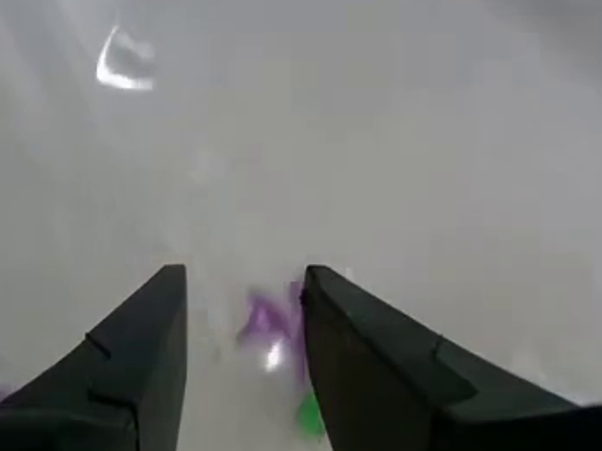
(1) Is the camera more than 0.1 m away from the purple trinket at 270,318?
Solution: yes
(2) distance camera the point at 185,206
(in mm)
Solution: 235 mm
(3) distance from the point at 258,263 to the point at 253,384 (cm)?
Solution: 5 cm
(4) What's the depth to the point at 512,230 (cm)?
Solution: 22 cm
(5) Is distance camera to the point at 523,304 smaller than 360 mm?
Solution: yes
